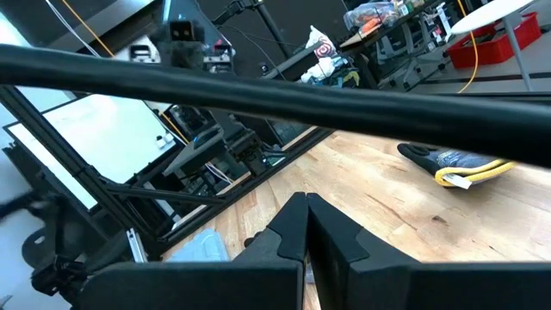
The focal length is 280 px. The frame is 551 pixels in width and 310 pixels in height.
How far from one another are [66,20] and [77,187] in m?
1.835

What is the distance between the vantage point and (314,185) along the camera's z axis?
56.9cm

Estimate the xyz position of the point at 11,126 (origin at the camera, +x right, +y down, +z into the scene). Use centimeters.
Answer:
(-219.5, -24.4, 225.1)

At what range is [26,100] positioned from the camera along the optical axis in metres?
0.646

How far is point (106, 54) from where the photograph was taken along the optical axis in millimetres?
3052

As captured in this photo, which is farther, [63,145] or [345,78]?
[345,78]

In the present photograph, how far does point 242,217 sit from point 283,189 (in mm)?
116

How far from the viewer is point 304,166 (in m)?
0.688

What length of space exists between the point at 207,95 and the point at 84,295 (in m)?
0.041

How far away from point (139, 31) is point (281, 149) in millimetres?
3028

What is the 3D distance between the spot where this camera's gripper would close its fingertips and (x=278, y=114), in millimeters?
58

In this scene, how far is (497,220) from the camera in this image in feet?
0.893

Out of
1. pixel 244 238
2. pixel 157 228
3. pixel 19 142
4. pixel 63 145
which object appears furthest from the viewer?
pixel 157 228

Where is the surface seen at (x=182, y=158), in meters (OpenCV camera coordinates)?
(-0.383, 0.011, 1.089)

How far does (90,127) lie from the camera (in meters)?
2.597

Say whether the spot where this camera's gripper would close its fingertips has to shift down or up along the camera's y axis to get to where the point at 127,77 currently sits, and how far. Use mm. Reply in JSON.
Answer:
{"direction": "up", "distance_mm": 36}

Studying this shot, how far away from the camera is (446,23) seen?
10.352ft

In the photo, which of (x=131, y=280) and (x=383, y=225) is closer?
(x=131, y=280)

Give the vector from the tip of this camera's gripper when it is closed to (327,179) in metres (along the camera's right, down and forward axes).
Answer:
(0.083, 0.028, 0.449)

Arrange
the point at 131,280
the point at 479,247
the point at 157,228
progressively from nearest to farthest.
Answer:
the point at 131,280, the point at 479,247, the point at 157,228

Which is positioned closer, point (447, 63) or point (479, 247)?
point (479, 247)

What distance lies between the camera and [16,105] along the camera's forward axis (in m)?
0.628

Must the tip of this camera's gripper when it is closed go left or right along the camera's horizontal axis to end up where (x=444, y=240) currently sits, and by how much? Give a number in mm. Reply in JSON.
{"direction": "right", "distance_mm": 159}

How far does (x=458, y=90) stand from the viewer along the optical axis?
228.4cm

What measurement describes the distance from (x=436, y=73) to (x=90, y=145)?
348.0 cm

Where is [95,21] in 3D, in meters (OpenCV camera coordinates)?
(-1.984, -1.441, 2.944)

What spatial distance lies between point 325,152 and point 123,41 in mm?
3280
